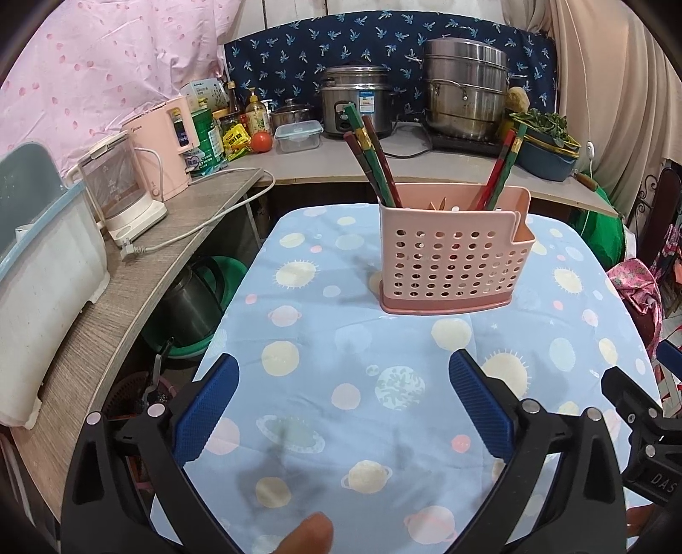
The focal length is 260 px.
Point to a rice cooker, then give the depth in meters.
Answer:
(356,98), 0.678 meters

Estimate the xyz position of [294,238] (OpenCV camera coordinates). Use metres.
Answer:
(-0.086, -0.069, 0.470)

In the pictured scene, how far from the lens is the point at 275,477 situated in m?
0.189

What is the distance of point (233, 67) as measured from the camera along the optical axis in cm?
83.1

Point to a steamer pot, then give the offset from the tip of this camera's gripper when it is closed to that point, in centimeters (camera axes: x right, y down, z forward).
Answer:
(467, 85), offset (34.3, -55.6, 38.4)

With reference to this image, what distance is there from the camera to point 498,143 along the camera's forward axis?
25.04 inches

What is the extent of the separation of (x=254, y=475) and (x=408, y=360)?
0.673 ft

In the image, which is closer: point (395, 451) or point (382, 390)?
point (395, 451)

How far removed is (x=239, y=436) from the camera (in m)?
0.221

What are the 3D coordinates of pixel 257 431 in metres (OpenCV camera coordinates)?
(-0.087, 0.159, 0.225)

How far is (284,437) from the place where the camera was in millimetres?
220

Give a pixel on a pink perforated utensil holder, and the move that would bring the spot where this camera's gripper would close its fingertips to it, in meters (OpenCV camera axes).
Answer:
(454, 256), offset (0.119, -0.056, 0.128)

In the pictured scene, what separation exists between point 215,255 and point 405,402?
2.312 feet

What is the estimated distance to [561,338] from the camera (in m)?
0.250

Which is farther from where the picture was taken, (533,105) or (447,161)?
(533,105)

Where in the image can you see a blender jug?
(122, 188)

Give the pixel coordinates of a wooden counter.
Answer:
(107, 307)

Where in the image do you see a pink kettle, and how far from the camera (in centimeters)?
[164,149], 47.7 centimeters

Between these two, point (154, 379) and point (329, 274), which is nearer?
point (329, 274)

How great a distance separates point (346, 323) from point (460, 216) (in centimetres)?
18.3

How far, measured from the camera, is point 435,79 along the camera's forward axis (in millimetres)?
568

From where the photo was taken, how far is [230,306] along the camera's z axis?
0.360m

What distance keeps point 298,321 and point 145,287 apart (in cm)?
23.7
